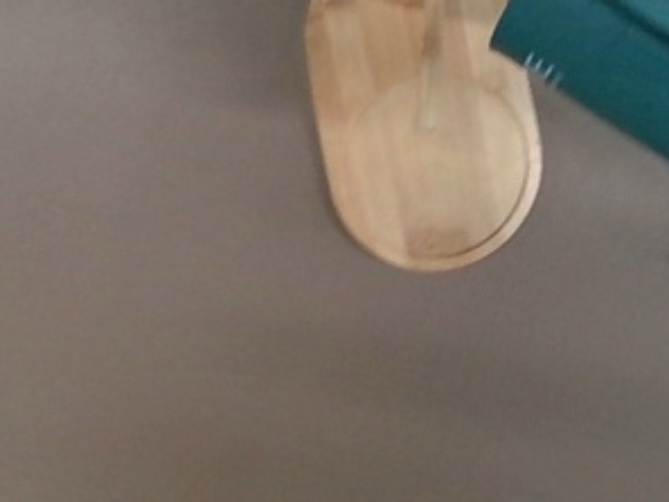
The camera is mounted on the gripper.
the surface at (271, 183) z-depth	22.7 inches
the surface at (505, 64) distance from the surface at (363, 70)	3.6 inches
d(the surface at (377, 133), the surface at (329, 59))	2.2 inches
depth at the surface at (575, 271)	24.3 inches
the surface at (377, 133) camera range	22.5 inches
the surface at (580, 305) z-depth	24.4 inches
